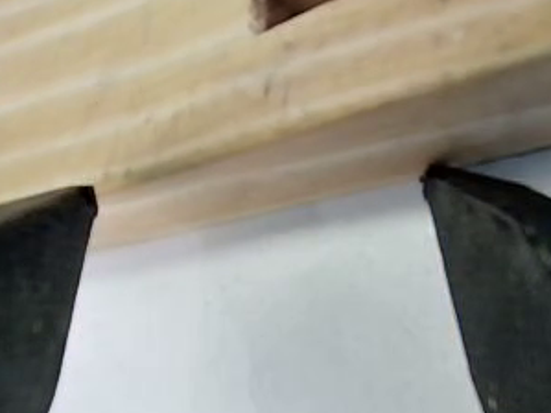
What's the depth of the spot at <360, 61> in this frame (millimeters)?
83 mm.
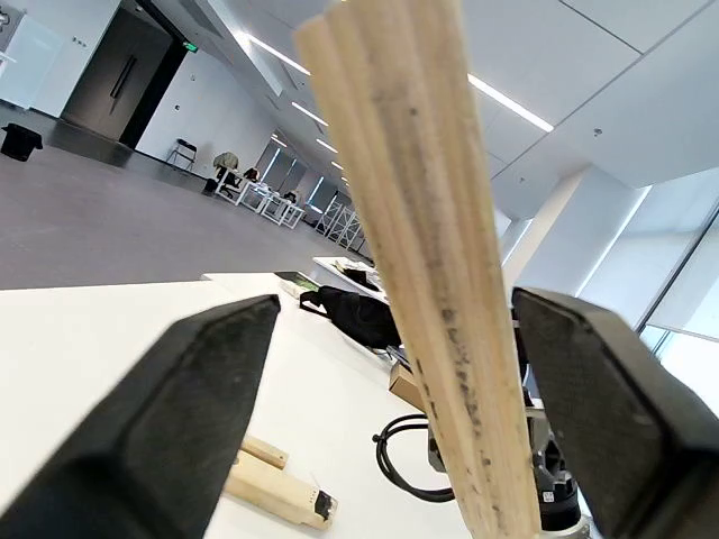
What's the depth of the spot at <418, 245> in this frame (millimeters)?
85 mm.
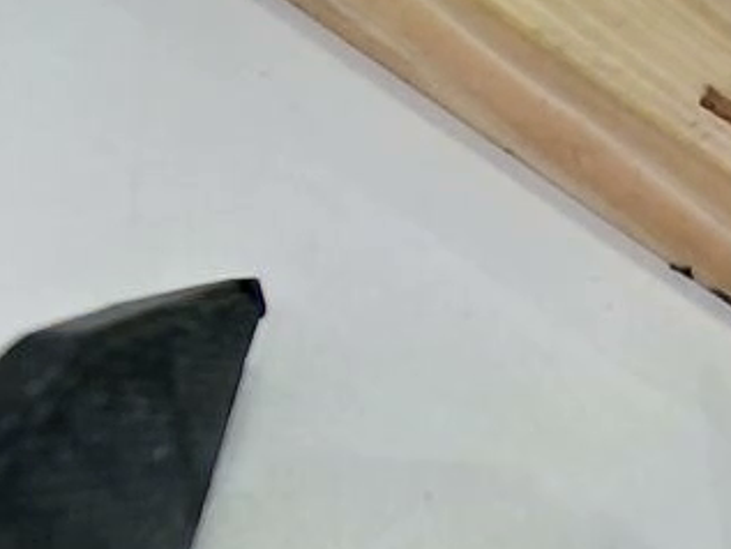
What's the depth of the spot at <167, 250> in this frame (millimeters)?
121 mm.
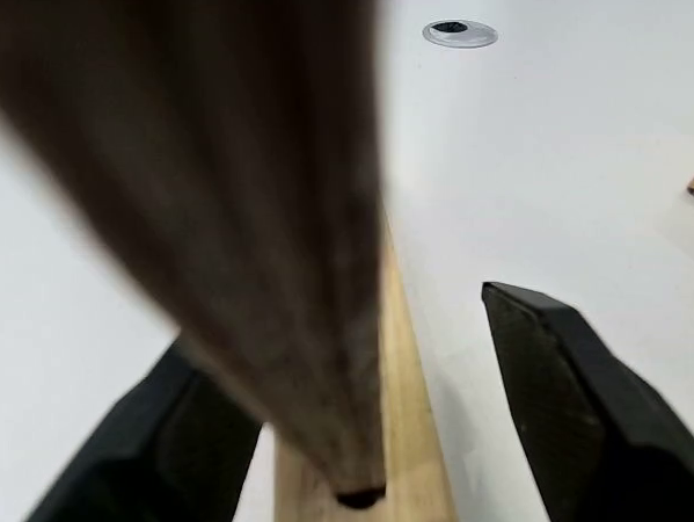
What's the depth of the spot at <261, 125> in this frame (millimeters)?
36 mm.
